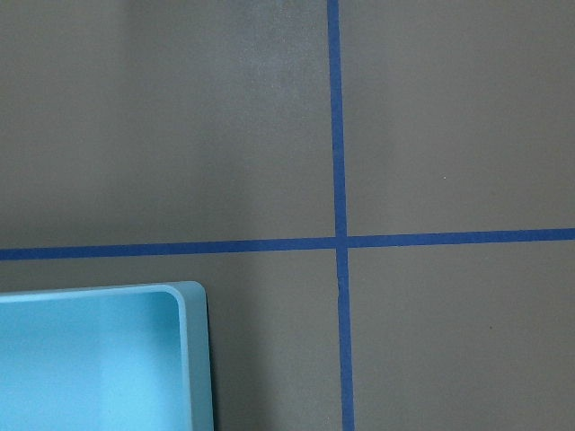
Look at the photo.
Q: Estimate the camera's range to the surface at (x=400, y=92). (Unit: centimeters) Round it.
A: about 37 centimeters
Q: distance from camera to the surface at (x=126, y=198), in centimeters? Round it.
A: about 37 centimeters
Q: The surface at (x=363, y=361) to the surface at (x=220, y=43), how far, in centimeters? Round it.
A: about 31 centimeters
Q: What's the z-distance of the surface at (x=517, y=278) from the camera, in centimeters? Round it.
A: about 37 centimeters
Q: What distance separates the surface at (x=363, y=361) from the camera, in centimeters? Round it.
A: about 37 centimeters
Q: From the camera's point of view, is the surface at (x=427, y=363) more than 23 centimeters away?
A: yes
